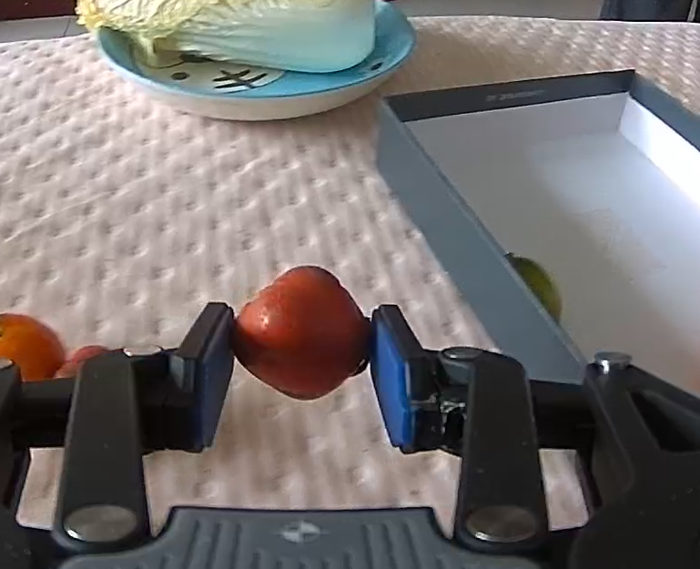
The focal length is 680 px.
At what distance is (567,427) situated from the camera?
0.318 ft

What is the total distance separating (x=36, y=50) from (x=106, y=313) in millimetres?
274

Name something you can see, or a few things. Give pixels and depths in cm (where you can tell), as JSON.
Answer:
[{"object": "red apple", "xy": [301, 345], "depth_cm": 14.0}, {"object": "tangerine", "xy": [10, 345]}, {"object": "napa cabbage", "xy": [228, 6], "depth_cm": 37.1}, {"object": "blue plate", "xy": [388, 61]}, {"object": "small red fruit", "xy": [85, 354]}]

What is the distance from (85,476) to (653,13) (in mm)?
1430

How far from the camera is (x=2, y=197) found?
0.311 meters

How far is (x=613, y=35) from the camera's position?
1.746ft

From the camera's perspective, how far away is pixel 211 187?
0.334 meters

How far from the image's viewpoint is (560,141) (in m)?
0.381

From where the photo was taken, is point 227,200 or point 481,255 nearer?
point 481,255

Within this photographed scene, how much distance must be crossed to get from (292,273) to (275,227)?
0.556 ft

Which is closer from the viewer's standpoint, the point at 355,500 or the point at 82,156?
the point at 355,500

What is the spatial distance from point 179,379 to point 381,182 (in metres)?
0.255

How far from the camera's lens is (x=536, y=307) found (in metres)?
0.228

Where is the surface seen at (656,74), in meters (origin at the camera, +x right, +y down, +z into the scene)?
(0.248, -0.157, 0.484)

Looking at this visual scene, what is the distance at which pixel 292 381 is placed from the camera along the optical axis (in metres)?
0.144

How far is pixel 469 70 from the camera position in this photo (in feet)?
1.472

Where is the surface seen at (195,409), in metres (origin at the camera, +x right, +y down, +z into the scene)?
(-0.024, 0.020, 0.104)

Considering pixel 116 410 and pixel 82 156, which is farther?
pixel 82 156
